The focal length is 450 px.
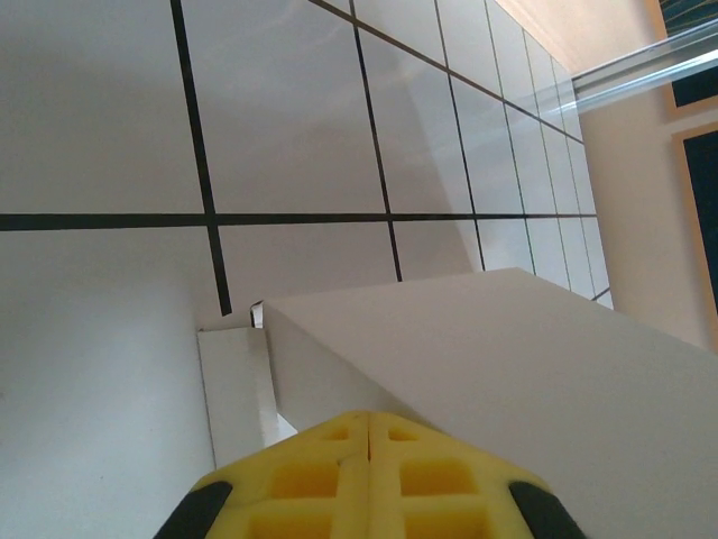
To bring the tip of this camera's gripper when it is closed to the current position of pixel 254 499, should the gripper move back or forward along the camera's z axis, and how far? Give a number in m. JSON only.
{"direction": "back", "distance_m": 0.034}

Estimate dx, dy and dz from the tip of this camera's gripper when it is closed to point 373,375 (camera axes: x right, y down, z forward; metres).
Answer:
(0.002, -0.010, 0.009)

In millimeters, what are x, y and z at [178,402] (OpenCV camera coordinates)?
(-51, 37, 126)

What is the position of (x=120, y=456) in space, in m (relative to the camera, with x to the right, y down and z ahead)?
(-0.060, 0.047, 0.112)

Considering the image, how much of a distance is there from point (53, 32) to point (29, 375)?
87 mm

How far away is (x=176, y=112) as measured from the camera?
0.14 m

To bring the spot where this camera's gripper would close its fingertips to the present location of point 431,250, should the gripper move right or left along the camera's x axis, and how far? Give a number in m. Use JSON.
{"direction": "right", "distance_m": 0.040}

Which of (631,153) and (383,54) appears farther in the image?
(631,153)

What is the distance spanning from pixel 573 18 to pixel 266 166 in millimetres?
448

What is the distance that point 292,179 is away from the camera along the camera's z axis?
0.17 metres

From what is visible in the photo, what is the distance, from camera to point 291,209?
17.0 centimetres

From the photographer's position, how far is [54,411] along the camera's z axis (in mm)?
103

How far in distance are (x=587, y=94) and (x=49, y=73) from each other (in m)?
0.67

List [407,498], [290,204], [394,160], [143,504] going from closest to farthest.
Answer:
[407,498] → [143,504] → [290,204] → [394,160]

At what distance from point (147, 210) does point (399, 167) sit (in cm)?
14.0

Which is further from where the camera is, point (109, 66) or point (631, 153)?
point (631, 153)

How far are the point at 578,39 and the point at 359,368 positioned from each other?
55.6 centimetres

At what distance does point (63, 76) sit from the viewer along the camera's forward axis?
0.375 feet

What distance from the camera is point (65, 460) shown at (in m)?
0.10

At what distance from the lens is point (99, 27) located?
0.404 feet

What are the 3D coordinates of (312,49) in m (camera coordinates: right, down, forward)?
(-0.019, -0.097, 0.193)

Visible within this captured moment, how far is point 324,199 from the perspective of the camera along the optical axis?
0.18 m

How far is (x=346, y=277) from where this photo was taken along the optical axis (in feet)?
0.62

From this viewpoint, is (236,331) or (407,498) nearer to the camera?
(407,498)

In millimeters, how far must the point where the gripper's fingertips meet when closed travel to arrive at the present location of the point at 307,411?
31

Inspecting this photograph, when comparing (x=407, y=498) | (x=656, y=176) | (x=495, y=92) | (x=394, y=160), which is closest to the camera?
(x=407, y=498)

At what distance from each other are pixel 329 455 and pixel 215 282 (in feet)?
0.28
